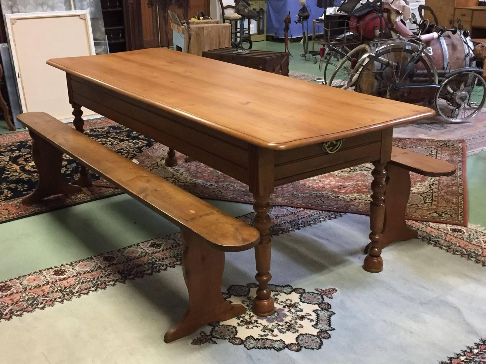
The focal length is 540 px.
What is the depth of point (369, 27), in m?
5.266
